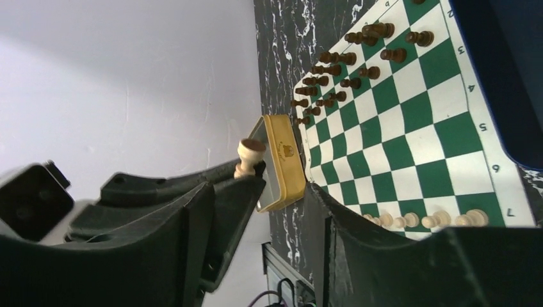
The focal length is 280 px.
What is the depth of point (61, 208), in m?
0.196
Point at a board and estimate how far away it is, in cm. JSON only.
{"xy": [406, 156], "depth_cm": 31.9}
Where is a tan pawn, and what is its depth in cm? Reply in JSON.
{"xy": [251, 148], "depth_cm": 15.3}
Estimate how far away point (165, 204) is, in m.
0.108
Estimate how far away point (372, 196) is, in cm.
37.5
